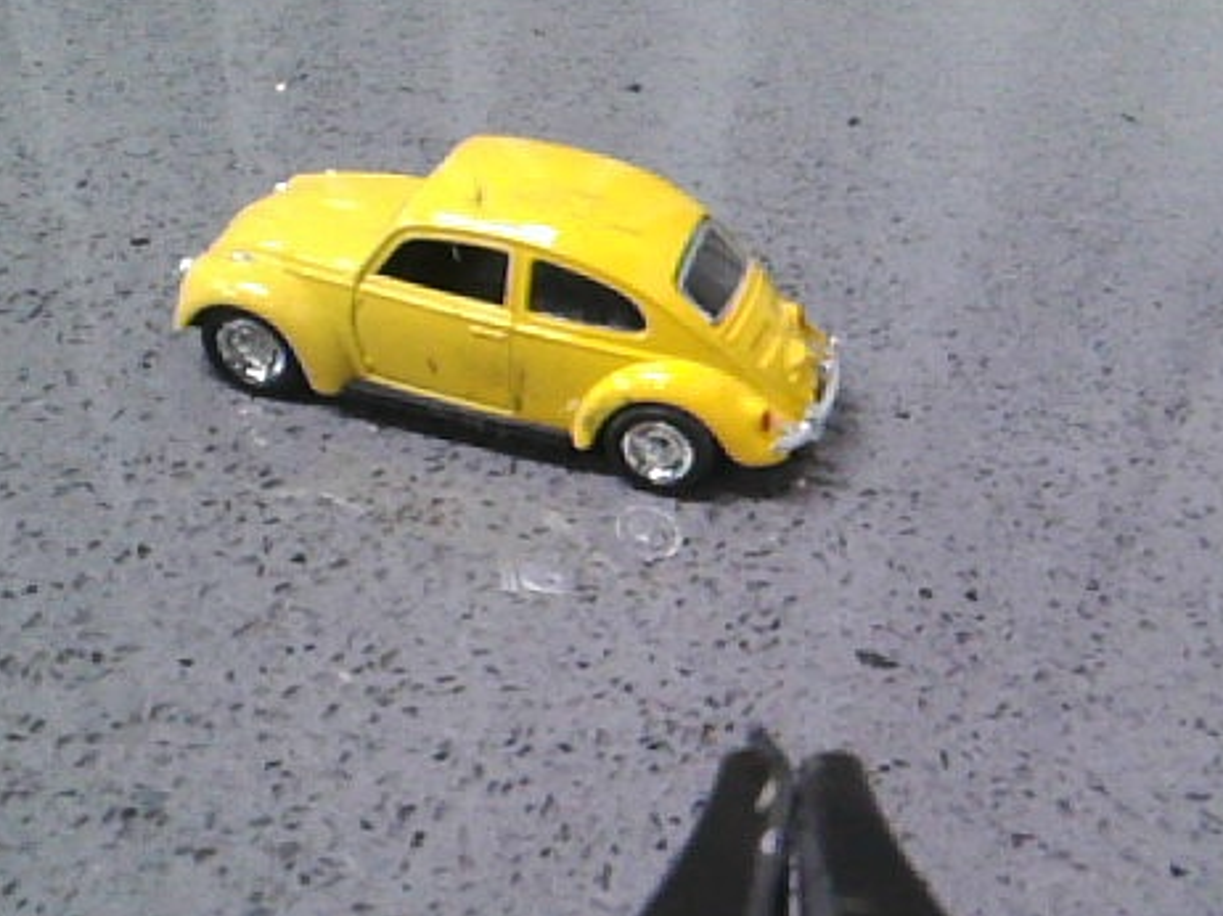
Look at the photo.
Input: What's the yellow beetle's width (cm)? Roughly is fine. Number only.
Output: 5
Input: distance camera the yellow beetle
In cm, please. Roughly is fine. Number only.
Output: 20
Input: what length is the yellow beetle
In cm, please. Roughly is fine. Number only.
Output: 10
